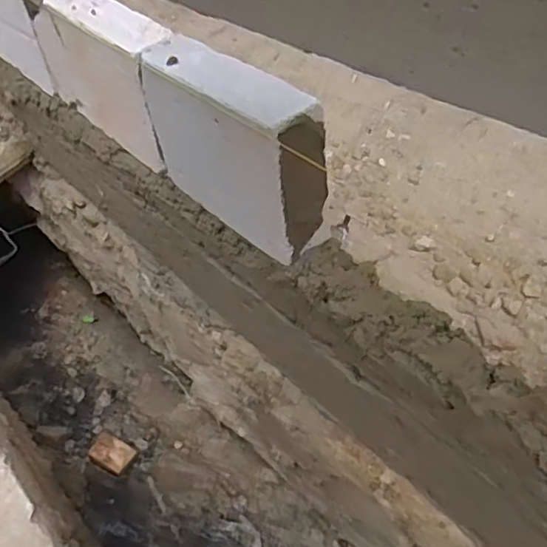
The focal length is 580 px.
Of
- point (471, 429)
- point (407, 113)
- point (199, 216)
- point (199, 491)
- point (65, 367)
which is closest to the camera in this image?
point (471, 429)

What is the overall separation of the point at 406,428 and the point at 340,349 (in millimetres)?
116

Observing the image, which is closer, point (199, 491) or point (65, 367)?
point (199, 491)

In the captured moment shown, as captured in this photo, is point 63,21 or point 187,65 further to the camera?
point 63,21

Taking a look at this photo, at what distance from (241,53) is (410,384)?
0.806 metres

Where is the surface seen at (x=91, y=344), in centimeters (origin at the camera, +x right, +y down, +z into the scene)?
(-47.8, 18.5, 152.8)

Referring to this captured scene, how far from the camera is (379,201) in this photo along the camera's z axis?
829mm

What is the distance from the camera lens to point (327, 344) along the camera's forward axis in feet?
2.312

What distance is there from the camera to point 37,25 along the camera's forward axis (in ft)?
3.154

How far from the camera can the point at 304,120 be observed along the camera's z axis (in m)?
0.590

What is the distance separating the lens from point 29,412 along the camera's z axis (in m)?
1.372

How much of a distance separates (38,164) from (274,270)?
848 millimetres

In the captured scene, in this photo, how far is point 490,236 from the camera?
2.486ft

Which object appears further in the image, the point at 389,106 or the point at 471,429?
the point at 389,106

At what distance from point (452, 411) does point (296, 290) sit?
0.230 m

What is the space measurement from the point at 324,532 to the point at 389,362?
0.642m

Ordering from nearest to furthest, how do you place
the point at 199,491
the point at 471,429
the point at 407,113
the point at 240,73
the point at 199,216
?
the point at 471,429 → the point at 240,73 → the point at 199,216 → the point at 407,113 → the point at 199,491

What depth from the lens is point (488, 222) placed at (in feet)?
2.531

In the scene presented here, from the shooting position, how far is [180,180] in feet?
2.719

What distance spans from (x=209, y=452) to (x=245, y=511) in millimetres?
157

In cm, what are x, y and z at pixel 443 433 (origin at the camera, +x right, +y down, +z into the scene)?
(17.2, 16.2, 58.9)

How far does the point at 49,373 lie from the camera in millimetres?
1480

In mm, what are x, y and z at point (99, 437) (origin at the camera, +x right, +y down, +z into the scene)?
(-389, 367, 1302)
